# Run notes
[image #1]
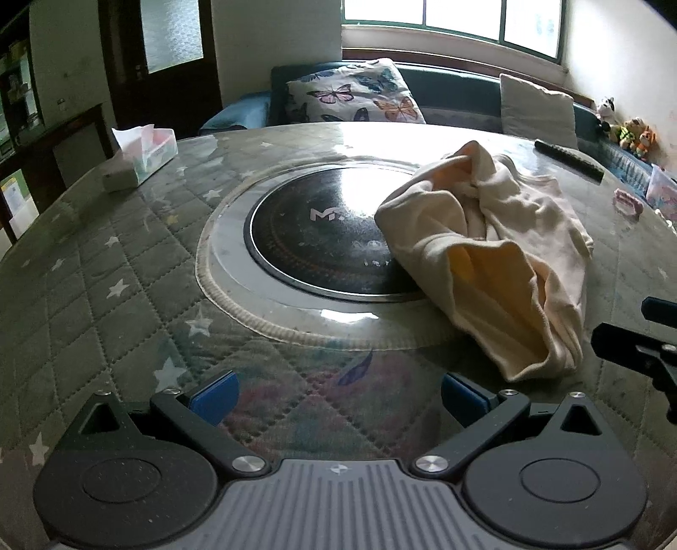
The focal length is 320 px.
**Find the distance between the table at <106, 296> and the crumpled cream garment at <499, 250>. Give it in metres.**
About 0.320 m

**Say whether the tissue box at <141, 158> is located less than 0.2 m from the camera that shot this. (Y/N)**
N

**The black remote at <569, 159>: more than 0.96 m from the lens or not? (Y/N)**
N

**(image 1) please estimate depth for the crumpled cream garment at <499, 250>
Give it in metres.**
About 0.189 m

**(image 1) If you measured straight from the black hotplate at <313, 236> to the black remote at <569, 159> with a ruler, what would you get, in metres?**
About 0.572 m

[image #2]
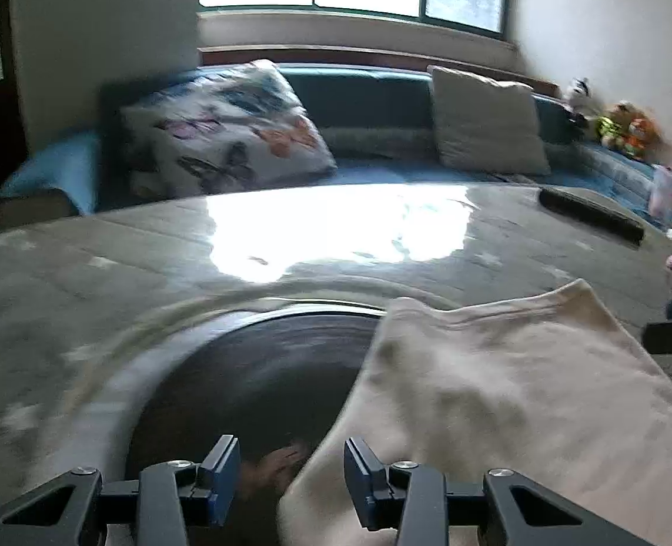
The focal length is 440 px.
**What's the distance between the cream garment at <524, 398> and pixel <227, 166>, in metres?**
About 1.252 m

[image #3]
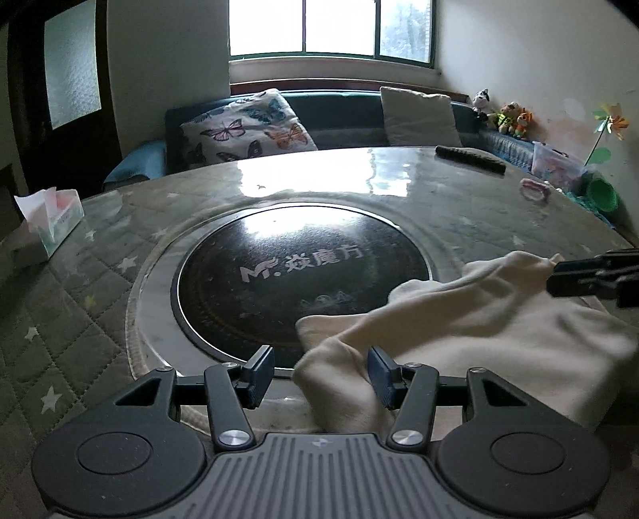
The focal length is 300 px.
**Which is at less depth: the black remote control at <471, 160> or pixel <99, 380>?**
Pixel <99, 380>

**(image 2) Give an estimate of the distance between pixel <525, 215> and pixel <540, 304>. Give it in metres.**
About 0.224 m

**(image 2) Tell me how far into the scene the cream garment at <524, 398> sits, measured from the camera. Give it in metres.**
About 0.235 m

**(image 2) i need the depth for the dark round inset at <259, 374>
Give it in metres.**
About 0.244 m

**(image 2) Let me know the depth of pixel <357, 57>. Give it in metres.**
About 2.094 m

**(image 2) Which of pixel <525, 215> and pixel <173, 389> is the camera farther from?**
Pixel <525, 215>

